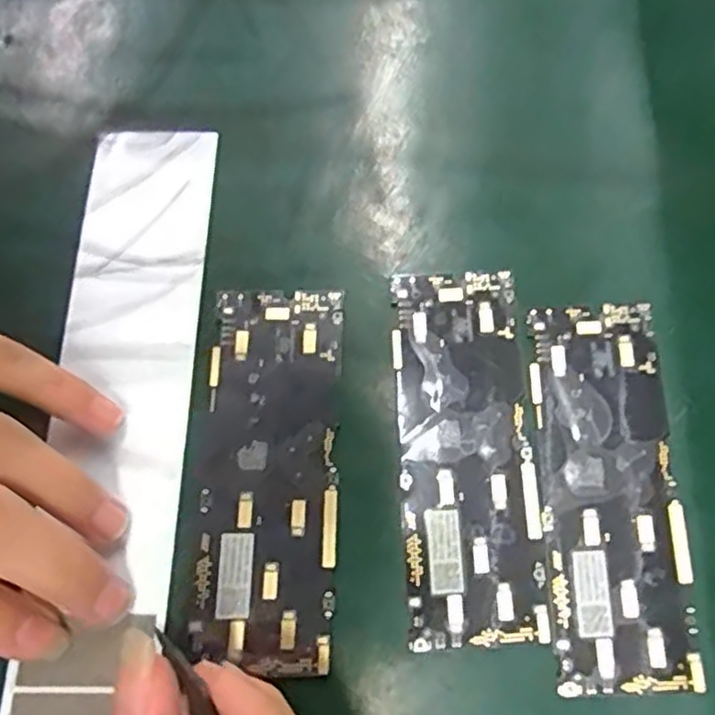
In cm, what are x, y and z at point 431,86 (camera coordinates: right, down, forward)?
(4.3, -15.7, 38.5)

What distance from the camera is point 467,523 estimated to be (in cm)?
22.3

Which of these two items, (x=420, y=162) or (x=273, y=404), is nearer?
(x=273, y=404)

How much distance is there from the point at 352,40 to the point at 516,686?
33.8 cm

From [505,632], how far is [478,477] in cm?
4.8

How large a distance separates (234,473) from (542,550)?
104 mm

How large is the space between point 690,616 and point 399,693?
0.093m

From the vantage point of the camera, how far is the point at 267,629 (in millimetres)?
219

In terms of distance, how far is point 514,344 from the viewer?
0.239 metres

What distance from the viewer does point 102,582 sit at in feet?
0.709

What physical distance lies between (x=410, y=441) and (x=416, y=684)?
2.93 inches

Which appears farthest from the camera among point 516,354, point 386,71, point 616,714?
point 386,71

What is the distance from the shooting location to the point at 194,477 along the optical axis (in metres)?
0.235

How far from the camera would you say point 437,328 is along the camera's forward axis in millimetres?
242

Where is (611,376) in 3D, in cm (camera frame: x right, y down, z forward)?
(8.9, 0.7, 23.0)

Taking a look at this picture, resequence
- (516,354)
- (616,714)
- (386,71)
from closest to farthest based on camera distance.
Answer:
(616,714), (516,354), (386,71)

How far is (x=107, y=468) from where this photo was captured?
242 mm

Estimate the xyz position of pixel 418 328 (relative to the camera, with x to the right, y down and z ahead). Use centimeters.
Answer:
(2.3, -1.1, 24.3)

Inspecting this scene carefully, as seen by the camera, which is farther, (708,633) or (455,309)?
(455,309)

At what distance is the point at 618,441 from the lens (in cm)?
22.4

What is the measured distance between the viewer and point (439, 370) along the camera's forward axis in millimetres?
238

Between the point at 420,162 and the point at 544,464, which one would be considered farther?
the point at 420,162

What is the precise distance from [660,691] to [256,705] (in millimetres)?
120
